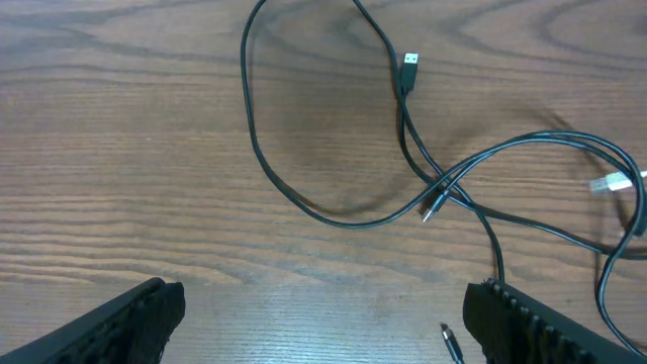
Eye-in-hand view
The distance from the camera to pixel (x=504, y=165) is 30.8 centimetres.
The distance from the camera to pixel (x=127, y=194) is 31.3 centimetres.
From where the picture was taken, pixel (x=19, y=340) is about 29.3 centimetres away.
